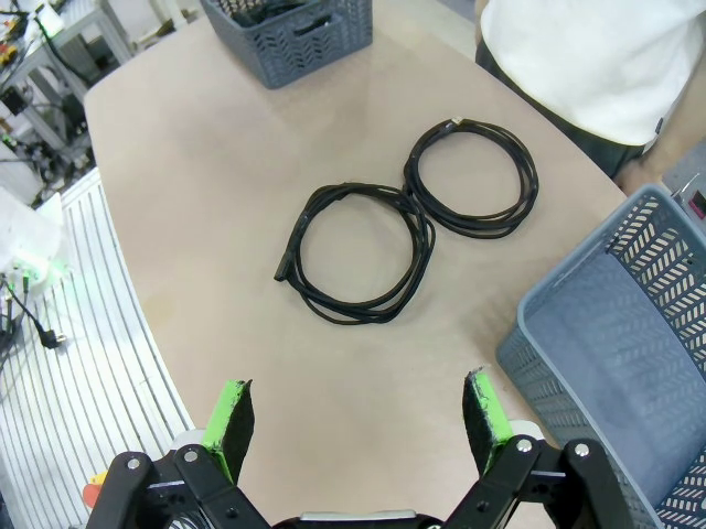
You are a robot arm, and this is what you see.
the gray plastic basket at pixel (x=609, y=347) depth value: 37.0 centimeters.
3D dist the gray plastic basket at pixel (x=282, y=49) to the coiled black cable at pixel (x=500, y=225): 38.9 centimeters.
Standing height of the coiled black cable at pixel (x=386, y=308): 2.9 centimeters.
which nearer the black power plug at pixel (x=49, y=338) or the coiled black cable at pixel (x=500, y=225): The coiled black cable.
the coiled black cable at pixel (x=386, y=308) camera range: 41.7 centimeters.
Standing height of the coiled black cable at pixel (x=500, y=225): 1.8 centimeters.
